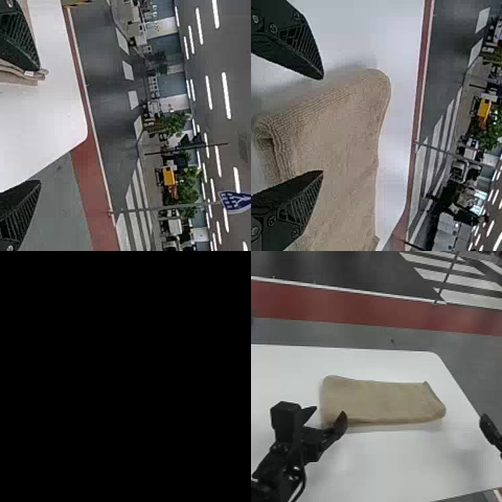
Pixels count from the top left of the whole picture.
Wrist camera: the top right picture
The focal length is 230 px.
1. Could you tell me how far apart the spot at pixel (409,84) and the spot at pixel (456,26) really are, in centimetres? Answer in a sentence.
Taking depth into account, the spot at pixel (409,84) and the spot at pixel (456,26) are 418.9 cm apart.
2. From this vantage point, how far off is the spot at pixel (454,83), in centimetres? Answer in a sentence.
In camera coordinates, the spot at pixel (454,83) has a depth of 518.5 cm.
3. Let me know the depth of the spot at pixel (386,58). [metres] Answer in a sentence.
The camera sees the spot at pixel (386,58) at a depth of 0.364 m.
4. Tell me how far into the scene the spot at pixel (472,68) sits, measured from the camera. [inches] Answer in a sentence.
The camera is separated from the spot at pixel (472,68) by 257.8 in.
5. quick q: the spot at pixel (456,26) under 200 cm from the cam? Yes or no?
no
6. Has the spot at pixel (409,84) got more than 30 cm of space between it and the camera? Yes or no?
yes
